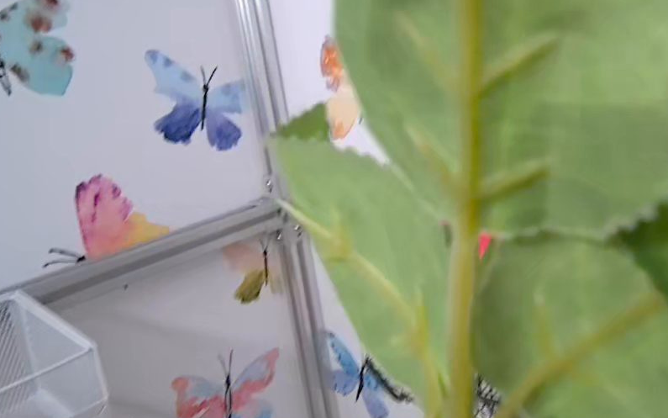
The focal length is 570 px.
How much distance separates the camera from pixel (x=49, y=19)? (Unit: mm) 610
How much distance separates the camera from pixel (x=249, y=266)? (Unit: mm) 767
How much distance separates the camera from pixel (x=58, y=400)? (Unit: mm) 489
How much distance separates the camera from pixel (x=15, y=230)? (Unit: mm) 607
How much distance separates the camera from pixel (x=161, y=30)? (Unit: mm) 676
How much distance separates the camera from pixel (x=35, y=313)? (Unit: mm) 521
